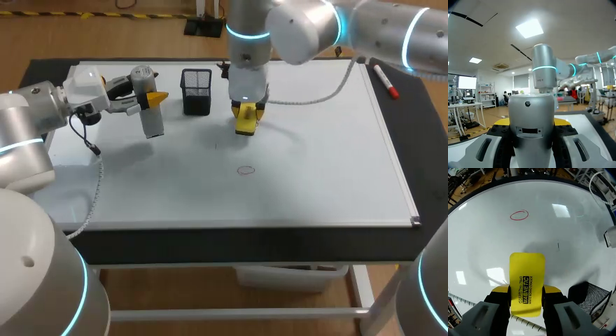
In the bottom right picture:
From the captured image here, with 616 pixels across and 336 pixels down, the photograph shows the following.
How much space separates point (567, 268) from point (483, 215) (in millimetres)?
254

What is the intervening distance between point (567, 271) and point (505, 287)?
0.14m

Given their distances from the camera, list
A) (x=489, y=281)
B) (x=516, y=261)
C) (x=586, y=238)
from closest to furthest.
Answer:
(x=516, y=261) → (x=489, y=281) → (x=586, y=238)

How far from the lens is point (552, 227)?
0.523ft

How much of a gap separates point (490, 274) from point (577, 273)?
214 millimetres

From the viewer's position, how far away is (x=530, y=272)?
90 millimetres

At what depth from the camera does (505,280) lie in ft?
0.48

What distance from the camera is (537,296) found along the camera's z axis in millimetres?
87

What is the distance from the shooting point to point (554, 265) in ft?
0.51

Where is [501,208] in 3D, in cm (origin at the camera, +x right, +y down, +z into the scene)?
(-7.6, -11.3, 15.4)

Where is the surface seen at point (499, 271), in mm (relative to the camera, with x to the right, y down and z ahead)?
(-70, 44, 147)

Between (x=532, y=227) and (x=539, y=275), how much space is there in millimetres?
107

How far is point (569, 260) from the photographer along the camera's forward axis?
0.16 meters

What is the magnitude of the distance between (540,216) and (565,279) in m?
0.16

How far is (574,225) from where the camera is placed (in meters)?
0.16

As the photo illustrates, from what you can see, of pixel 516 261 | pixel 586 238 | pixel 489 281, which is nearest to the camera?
pixel 516 261

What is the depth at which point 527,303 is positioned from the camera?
3.31 inches

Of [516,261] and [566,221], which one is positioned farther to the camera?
[566,221]

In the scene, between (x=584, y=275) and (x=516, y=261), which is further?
(x=584, y=275)

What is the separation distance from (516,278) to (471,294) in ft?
0.62

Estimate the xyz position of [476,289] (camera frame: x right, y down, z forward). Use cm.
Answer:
(-14.8, 10.3, 13.9)

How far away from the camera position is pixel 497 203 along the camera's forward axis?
154mm
